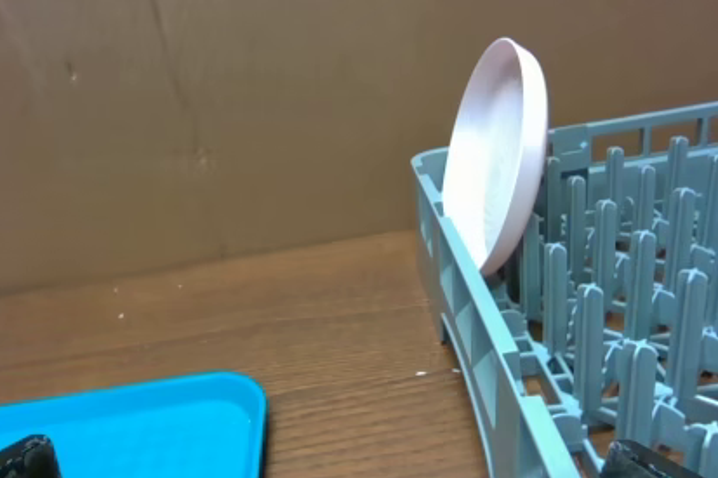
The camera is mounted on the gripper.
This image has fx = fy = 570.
How far away from the fingertips is the large grey plastic dish rack at [689, 240]? (Unit: m) Return JSON.
Answer: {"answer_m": 0.389}
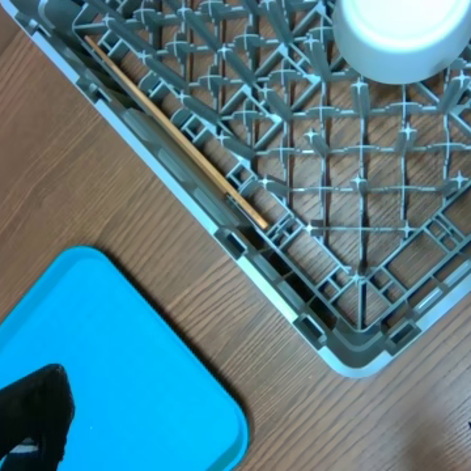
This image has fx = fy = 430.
How far away from the fingertips is the small white cup at [402, 38]? (Unit: m) Return JSON.
Answer: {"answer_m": 0.301}
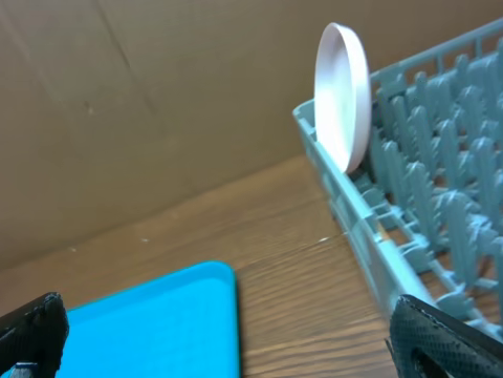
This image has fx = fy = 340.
How far away from the fingertips is the large grey plastic dish rack at [468, 124]? (Unit: m) Return JSON.
Answer: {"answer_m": 0.398}
